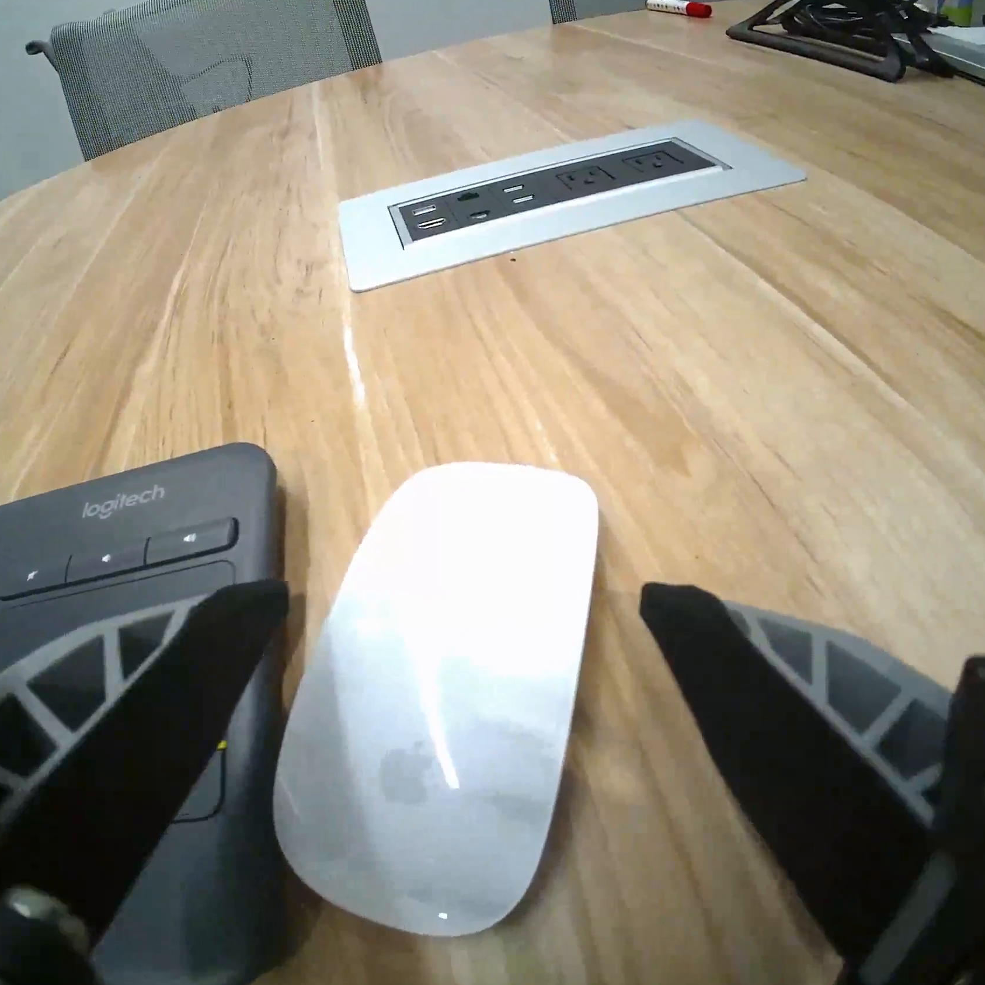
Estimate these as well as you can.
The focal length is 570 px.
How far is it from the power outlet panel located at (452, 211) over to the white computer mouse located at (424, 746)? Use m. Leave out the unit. 0.278
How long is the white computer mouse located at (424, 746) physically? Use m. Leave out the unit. 0.107
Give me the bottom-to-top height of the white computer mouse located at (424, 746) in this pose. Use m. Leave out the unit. 0.019
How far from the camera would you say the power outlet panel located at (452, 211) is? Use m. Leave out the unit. 0.312
